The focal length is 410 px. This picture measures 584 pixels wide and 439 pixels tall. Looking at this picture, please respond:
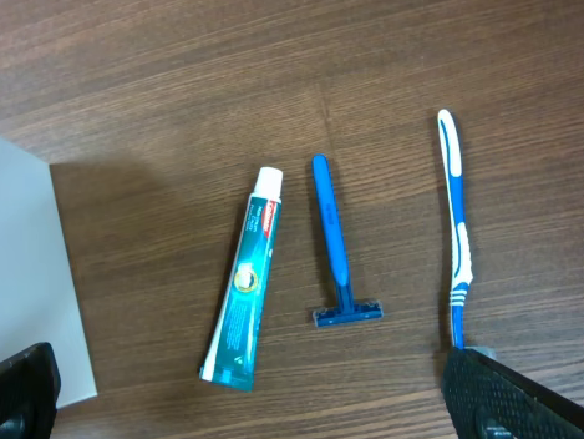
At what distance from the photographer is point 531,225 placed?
0.876 feet

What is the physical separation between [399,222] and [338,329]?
0.266 feet

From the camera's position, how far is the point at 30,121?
32.4cm

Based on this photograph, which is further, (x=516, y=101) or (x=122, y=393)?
(x=516, y=101)

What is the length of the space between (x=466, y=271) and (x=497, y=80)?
0.14m

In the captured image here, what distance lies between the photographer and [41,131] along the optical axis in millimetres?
320

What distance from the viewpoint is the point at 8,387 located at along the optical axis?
0.232ft

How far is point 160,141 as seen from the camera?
307 millimetres

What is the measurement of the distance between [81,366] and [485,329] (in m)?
0.27

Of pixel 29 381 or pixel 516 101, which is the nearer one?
pixel 29 381

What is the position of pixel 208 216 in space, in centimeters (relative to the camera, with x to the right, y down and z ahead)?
(-6.1, -0.2, 28.8)

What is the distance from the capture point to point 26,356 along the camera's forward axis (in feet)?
0.26

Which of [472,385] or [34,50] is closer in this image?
[472,385]

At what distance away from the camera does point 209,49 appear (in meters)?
0.32

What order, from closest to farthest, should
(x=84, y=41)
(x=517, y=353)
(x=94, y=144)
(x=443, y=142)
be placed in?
(x=517, y=353) < (x=443, y=142) < (x=94, y=144) < (x=84, y=41)

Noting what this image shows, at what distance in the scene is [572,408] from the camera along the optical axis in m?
0.07

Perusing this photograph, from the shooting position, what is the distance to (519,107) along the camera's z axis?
0.938ft

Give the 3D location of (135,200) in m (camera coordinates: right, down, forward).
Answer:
(-0.119, -0.015, 0.297)

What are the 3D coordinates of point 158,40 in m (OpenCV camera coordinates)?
(-0.112, -0.150, 0.330)

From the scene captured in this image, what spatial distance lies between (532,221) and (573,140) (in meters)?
0.06

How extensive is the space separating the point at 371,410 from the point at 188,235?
0.17 metres

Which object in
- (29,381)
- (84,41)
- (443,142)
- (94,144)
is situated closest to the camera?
(29,381)

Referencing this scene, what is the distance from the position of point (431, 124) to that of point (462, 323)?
13.5 centimetres
